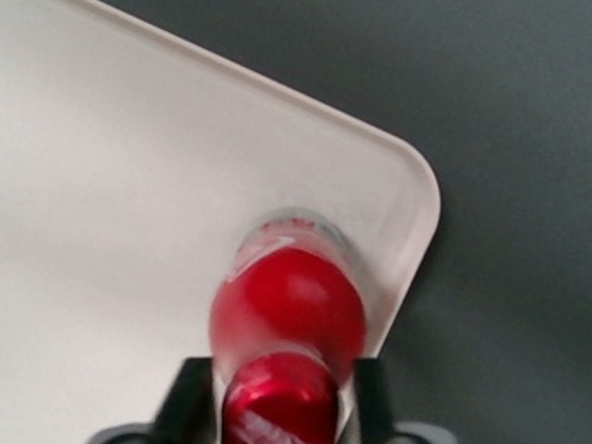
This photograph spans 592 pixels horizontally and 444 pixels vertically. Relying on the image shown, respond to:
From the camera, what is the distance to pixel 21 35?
343 mm

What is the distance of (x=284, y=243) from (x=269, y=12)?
0.521ft

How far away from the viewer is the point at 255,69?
0.335m

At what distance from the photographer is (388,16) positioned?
1.084 feet

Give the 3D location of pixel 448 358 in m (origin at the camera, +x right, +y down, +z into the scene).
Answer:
(0.075, 0.067, 0.330)

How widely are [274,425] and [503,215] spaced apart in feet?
0.722

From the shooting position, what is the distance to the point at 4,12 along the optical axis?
0.343 m

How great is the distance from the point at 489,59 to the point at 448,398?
0.170m

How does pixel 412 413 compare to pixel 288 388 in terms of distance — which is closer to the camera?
pixel 288 388

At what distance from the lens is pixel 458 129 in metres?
0.329

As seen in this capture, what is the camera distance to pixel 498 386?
0.328m

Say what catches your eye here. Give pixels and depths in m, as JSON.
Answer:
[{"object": "bottle", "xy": [279, 420], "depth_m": 0.141}]

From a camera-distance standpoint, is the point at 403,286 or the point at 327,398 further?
the point at 403,286

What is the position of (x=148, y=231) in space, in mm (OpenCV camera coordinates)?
(-74, 4, 338)

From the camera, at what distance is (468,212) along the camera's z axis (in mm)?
329

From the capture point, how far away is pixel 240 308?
0.192 meters

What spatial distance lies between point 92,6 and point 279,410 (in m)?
0.271
